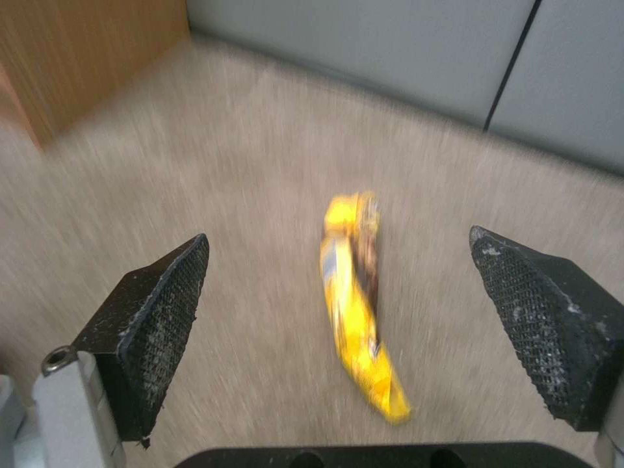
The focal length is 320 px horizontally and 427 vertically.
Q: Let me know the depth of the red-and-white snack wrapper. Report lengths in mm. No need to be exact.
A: I can't find the red-and-white snack wrapper in this picture.
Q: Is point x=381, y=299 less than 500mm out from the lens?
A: Yes.
